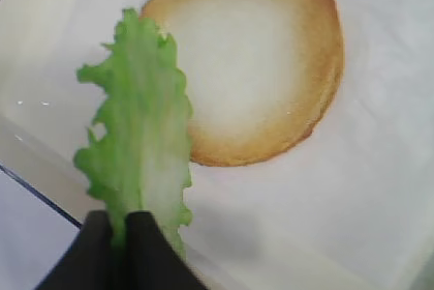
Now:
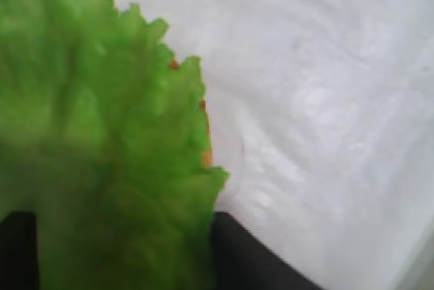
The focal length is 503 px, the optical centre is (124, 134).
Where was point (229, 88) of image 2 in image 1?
[360, 4]
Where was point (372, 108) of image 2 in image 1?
out of view
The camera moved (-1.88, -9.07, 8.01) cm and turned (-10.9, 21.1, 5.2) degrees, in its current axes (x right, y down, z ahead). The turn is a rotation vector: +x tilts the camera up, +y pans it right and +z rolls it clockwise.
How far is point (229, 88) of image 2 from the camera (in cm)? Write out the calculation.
In image 1: (360, 4)
Lens distortion: small
Without the rotation = (360, 4) rotated by (10.9, -21.1, -5.2) degrees = (152, -100)
Disparity in y = -100 − 88 = -188 px
Pixels from centre = -100 − 134 = -234 px
Depth = (focal length × move down − pixels from centre × move ahead) / disparity = (503 × (-9.07) − (-234) × 8.01) / (-188) = (-4562.21 − (-1874.34)) / (-188) = -2687.87 / (-188) = 14.3 cm
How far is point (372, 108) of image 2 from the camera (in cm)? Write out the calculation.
In image 1: out of view, so can't triangulate
Depth ≈ 14.4 cm
